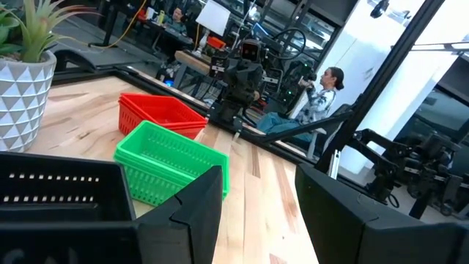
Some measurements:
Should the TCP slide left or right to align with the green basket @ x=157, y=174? left
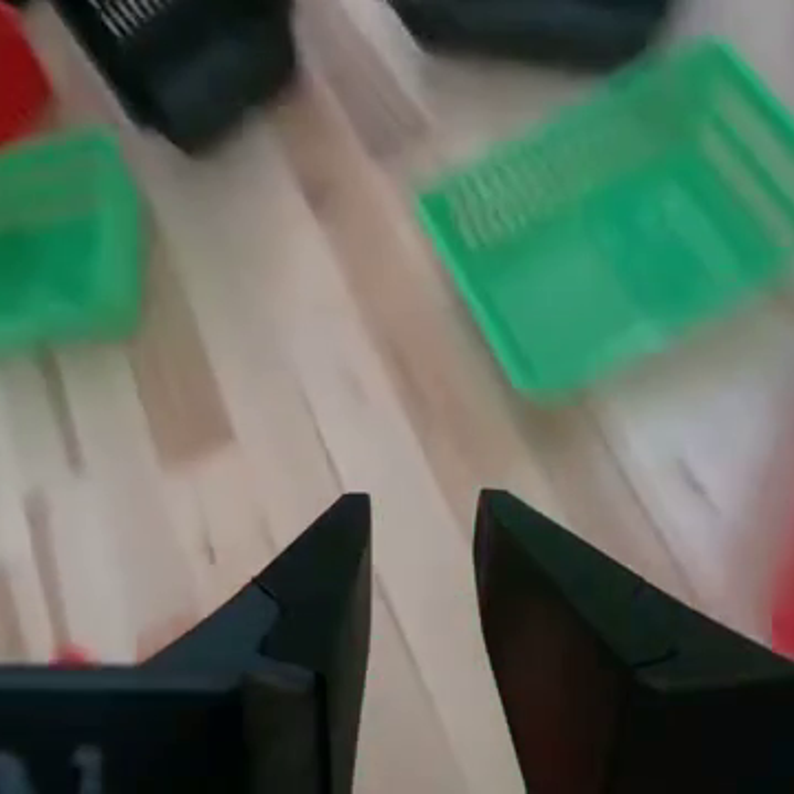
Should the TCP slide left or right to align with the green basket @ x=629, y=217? right
